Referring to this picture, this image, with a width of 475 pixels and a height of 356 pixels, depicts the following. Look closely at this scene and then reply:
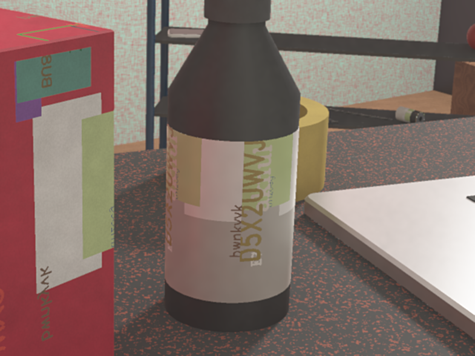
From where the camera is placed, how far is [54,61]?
39.5 centimetres

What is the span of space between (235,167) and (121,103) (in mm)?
3104

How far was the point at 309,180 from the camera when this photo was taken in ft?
2.28

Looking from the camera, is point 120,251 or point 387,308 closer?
point 387,308

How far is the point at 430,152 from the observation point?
0.80 m

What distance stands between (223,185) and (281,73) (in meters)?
0.06

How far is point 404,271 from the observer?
56.4 centimetres

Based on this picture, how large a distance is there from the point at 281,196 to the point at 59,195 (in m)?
0.13

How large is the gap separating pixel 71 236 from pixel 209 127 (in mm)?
92

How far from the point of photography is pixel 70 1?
3.35 m

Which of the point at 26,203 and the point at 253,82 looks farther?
the point at 253,82

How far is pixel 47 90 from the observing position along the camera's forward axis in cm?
39.5

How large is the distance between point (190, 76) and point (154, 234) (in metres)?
0.16

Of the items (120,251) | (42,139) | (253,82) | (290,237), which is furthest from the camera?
(120,251)

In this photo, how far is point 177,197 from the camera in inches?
19.88

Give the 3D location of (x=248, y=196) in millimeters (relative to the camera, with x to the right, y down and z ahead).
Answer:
(5, 8, 493)

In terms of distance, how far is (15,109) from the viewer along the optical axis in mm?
385

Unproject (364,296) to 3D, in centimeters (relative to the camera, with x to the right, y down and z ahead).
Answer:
(6.4, 5.9, 55.7)

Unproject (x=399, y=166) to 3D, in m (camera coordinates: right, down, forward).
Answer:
(0.112, -0.008, 0.768)

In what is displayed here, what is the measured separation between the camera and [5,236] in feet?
1.29

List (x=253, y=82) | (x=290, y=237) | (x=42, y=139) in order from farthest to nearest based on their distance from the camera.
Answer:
(x=290, y=237) > (x=253, y=82) > (x=42, y=139)
